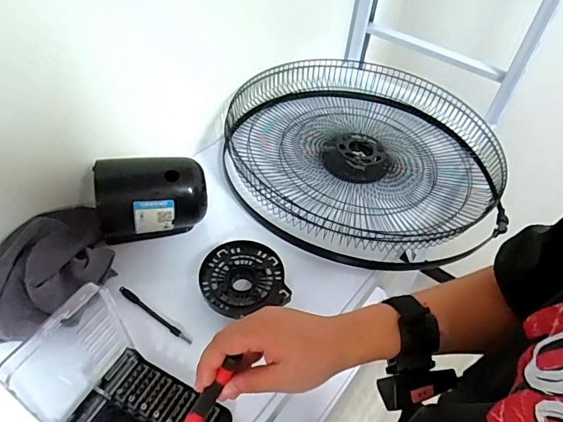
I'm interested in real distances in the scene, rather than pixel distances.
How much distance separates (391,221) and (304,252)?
0.544 ft

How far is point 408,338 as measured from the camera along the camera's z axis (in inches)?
15.26

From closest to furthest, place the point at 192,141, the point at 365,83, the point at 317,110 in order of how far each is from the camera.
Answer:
the point at 317,110, the point at 365,83, the point at 192,141

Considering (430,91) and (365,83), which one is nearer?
(430,91)

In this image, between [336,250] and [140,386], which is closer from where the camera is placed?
[140,386]

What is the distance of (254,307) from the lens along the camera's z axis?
55.2 centimetres

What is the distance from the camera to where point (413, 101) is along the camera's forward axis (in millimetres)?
954

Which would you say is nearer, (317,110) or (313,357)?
(313,357)

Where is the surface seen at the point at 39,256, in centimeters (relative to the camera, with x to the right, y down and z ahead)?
(-31.4, 5.9, 54.8)

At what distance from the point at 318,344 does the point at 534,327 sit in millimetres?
167

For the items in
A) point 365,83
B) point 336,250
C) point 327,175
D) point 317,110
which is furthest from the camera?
point 365,83

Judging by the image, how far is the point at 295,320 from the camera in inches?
14.76

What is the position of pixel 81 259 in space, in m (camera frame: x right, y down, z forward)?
(-0.262, 0.064, 0.556)

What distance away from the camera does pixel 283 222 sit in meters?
0.649

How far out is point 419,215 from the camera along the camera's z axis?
719mm

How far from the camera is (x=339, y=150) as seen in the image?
773 mm

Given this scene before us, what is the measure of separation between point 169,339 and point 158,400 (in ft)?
0.268

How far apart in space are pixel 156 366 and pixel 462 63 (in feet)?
2.753

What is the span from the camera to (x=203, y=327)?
53.9 cm

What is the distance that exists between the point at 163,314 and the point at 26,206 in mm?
249

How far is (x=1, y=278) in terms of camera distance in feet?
1.684

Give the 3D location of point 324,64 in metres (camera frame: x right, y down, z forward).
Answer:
(0.093, -0.317, 0.911)

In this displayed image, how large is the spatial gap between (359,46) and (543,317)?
1049 millimetres
